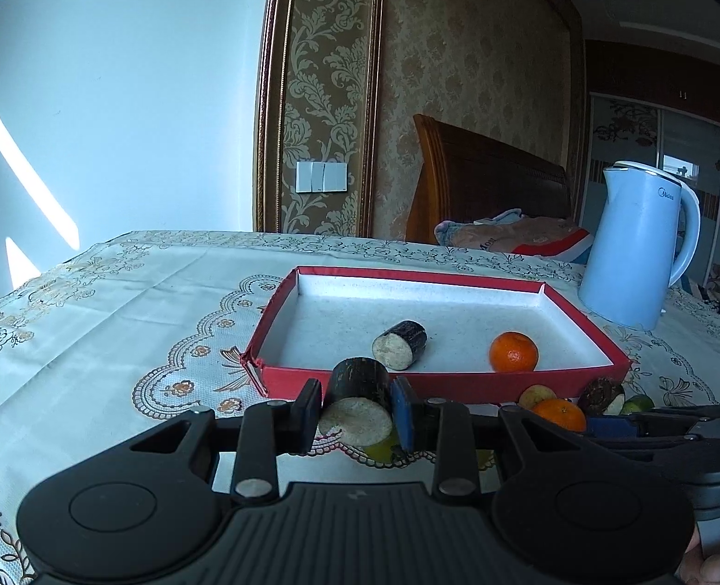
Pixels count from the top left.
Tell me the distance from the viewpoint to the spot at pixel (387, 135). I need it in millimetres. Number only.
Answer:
1129
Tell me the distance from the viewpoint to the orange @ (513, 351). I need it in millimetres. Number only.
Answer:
254
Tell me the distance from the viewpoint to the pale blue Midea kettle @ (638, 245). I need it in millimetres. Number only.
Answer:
358
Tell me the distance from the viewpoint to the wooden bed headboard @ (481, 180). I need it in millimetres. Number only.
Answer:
1386
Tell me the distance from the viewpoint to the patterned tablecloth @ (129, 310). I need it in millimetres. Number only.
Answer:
324
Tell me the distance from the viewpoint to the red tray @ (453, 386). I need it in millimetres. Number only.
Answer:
222
